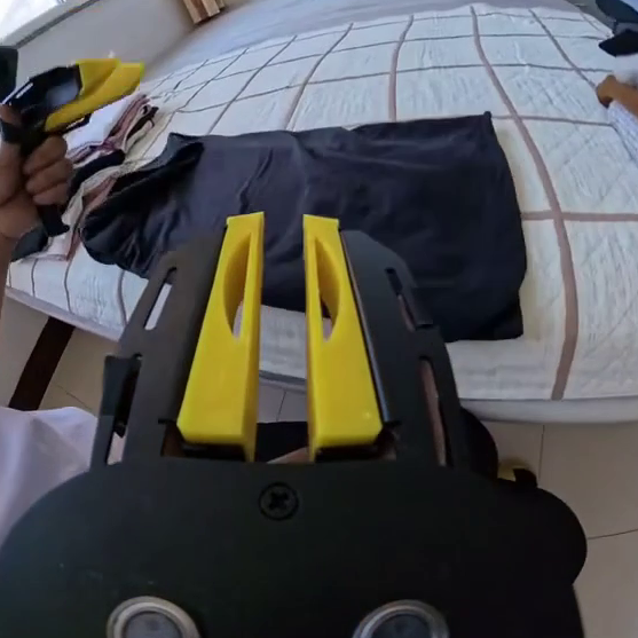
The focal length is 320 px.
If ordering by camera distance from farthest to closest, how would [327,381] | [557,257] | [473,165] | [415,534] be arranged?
[473,165]
[557,257]
[327,381]
[415,534]

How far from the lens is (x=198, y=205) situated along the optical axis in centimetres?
41.1

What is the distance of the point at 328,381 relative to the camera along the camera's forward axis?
0.238 feet

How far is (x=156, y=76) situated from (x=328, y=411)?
1.534 metres

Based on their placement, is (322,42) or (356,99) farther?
(322,42)

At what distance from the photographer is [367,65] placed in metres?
0.509

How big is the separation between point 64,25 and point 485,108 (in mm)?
1763

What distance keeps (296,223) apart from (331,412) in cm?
30.8

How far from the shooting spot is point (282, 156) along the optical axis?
1.347ft

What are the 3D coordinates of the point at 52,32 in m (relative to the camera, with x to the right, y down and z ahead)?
(-1.179, -1.214, 0.701)

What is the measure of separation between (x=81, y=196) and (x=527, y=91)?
2.687 feet

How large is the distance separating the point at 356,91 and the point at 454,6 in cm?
63.0

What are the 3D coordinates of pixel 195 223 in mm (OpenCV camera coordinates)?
(-166, -124, 394)

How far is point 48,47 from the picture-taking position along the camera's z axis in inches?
28.41

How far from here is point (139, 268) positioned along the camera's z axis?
0.394 meters

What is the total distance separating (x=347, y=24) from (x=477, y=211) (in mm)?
851

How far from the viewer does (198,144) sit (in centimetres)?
46.2

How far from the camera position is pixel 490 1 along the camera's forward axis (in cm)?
57.0

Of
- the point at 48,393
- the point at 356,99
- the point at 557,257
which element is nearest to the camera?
the point at 557,257

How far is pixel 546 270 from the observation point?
251 mm

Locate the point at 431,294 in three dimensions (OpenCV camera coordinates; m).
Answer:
(0.101, -0.019, 0.281)

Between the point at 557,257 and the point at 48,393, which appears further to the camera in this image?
the point at 48,393

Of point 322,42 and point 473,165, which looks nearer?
point 473,165
